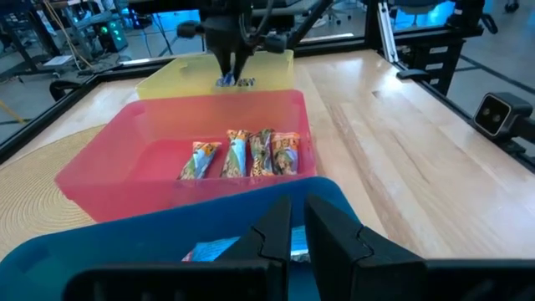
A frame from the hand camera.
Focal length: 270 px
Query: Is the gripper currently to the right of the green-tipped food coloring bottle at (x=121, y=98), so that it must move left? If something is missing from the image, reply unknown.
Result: unknown
